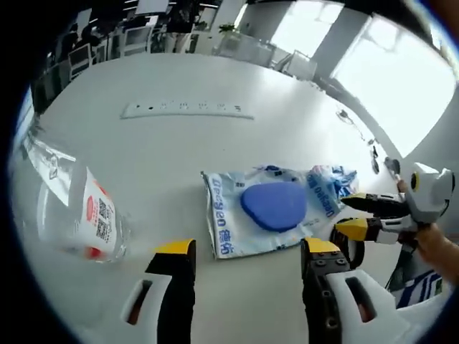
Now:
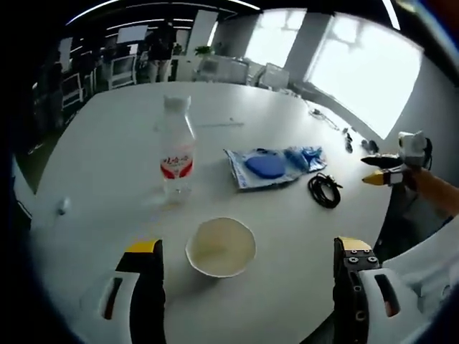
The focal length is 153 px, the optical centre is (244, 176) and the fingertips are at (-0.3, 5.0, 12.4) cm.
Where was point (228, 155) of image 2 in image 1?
[208, 186]
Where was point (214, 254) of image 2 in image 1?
out of view
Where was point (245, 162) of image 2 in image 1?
[240, 196]
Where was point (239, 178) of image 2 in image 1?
[219, 238]
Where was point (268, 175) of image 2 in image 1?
[274, 227]
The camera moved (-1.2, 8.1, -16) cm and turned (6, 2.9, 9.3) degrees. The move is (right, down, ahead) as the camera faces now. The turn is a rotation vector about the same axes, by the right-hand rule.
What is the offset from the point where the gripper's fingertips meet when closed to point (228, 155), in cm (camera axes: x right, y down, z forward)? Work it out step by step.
Match in image 1: (208, 186)
Lens distortion: small
Without the rotation = (208, 186) rotated by (-6, -2.9, -9.3) degrees = (203, 209)
Disparity in y = 209 - 155 = 54 px
Pixels from centre = 209 - 176 = 33 px
Depth = (focal length * move down - pixels from centre * move ahead) / disparity = (153 * 8.1 - 33 * (-16)) / 54 = (1239.3 - (-528)) / 54 = 1767.3 / 54 = 32.7 cm
Right of the camera = (x - centre x) * depth / focal length = (228 - 244) * 32.7 / 153 = -3.4 cm
Down from the camera = (y - centre y) * depth / focal length = (155 - 176) * 32.7 / 153 = -4.5 cm
Offset = (right, down, depth) - fingertips = (-3.4, -4.5, 32.7) - (-0.3, 5.0, 12.4) = (-3.1, -9.5, 20.3) cm
Is that point where the fingertips would close? no
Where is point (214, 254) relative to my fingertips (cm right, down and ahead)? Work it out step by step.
Match in image 1: out of view, so can't triangulate
Depth: about 18.2 cm
Right of the camera: about -4.0 cm
Down from the camera: about 10.3 cm
Offset = (right, down, depth) - fingertips = (-4.0, 10.3, 18.2) - (-0.3, 5.0, 12.4) = (-3.7, 5.3, 5.8) cm
Is that point where the fingertips would close? no
